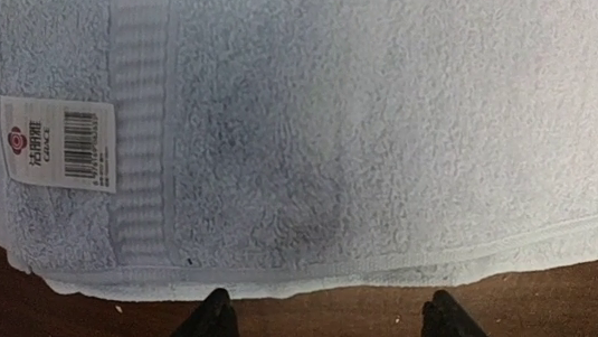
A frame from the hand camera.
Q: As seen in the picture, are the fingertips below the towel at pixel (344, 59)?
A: yes
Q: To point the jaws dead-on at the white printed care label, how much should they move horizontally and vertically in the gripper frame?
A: left 9.2 cm, up 3.4 cm
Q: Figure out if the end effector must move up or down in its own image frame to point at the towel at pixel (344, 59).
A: up
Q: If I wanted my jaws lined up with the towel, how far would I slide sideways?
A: right 0.5 cm
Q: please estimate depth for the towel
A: 12.0 cm
